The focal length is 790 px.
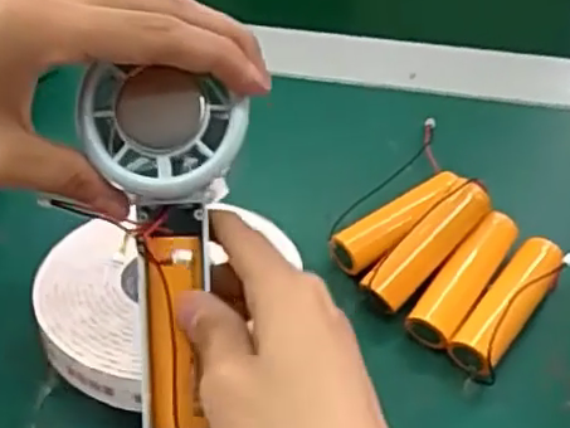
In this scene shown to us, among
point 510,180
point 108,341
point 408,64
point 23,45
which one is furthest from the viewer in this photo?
point 408,64

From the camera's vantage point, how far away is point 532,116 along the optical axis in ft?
1.494

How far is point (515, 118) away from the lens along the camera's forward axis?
456mm

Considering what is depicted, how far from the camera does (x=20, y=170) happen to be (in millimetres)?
252

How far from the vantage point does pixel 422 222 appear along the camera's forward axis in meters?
0.384

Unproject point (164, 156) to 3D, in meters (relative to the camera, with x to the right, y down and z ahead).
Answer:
(-0.041, -0.019, 0.267)

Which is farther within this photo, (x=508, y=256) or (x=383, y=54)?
(x=383, y=54)

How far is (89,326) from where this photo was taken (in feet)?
1.065

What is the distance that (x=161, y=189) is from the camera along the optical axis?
26.8 cm

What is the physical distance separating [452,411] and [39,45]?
0.237 metres

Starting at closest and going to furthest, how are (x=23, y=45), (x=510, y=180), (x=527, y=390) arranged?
(x=23, y=45), (x=527, y=390), (x=510, y=180)

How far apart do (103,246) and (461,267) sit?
168mm

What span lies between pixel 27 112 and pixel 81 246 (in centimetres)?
12.4

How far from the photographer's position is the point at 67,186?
10.42 inches

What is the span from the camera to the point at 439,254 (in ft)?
1.241

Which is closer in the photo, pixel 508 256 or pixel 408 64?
pixel 508 256

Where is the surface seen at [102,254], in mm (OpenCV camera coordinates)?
(-84, 19, 357)

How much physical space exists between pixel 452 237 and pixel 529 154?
9.1 centimetres

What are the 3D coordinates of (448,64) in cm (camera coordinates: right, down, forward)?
(9.6, -8.8, 47.7)

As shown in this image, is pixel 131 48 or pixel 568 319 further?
pixel 568 319

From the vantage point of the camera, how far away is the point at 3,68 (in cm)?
23.7

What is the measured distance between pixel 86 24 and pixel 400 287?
7.88 inches

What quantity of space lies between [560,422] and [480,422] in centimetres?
3.5
